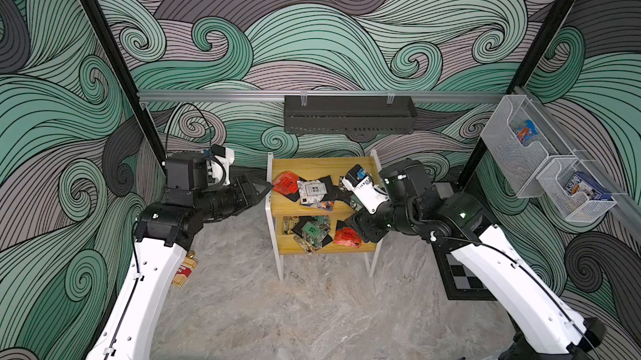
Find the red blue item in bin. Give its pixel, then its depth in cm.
(524, 133), 85.3 cm
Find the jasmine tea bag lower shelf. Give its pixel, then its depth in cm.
(311, 233), 86.4 cm
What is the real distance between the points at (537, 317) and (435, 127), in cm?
83.2
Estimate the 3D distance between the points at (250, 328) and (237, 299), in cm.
10.3
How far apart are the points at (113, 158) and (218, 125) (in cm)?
35.3
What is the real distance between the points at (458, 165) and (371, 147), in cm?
37.3
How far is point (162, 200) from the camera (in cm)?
50.2
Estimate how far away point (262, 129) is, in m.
1.10
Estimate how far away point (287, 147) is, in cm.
116.1
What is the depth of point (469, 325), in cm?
85.6
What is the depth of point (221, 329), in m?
0.86
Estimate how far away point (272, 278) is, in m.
0.98
